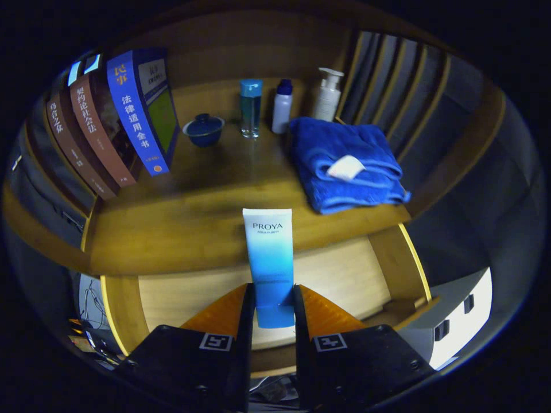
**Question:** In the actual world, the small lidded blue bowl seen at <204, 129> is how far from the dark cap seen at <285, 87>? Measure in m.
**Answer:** About 0.165 metres.

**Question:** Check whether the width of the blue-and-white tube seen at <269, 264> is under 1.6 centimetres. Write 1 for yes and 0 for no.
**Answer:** 0

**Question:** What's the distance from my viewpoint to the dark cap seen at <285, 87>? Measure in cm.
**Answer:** It's 25.6 centimetres away.

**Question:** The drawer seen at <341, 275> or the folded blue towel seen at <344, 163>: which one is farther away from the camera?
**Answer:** The drawer, it's more distant.

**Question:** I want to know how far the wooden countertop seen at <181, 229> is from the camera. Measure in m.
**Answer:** The wooden countertop seen at <181, 229> sits about 0.226 metres away.

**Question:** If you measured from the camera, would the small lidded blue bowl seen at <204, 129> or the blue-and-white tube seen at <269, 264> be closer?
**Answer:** That would be the blue-and-white tube.

